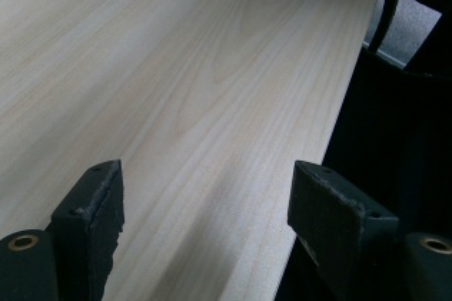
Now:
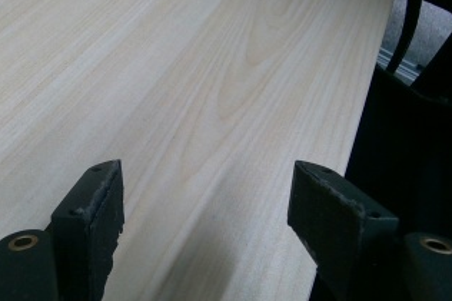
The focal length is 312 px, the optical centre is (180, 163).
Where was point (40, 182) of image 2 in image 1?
[43, 129]
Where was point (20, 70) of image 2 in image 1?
[25, 29]
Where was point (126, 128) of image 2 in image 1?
[125, 85]
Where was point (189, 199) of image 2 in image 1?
[183, 151]
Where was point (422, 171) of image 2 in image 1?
[406, 148]
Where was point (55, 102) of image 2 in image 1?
[58, 59]
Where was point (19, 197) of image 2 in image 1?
[22, 141]
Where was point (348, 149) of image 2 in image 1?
[334, 115]
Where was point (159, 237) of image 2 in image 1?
[154, 182]
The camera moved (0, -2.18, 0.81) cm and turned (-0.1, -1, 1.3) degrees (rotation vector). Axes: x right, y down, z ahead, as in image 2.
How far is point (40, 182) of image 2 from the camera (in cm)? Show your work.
Match in image 1: (43, 129)
Lens distortion: small
With the camera's turn undone = (43, 129) rotated by (0.1, 1, -1.3) degrees = (49, 132)
Disparity in y = 132 - 182 = -50 px
Pixels from centre = 132 - 163 = -31 px
Depth = (focal length * move down - pixels from centre * move ahead) / disparity = (312 * (-2.18) - (-31) * 0.81) / (-50) = (-680.16 - (-25.11)) / (-50) = -655.05 / (-50) = 13.1 cm
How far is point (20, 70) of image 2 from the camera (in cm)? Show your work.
Match in image 1: (25, 29)
Lens distortion: small
With the camera's turn undone = (25, 29) rotated by (0.1, 1, -1.3) degrees = (29, 33)
Disparity in y = 33 - 70 = -37 px
Pixels from centre = 33 - 163 = -130 px
Depth = (focal length * move down - pixels from centre * move ahead) / disparity = (312 * (-2.18) - (-130) * 0.81) / (-37) = (-680.16 - (-105.3)) / (-37) = -574.86 / (-37) = 15.5 cm
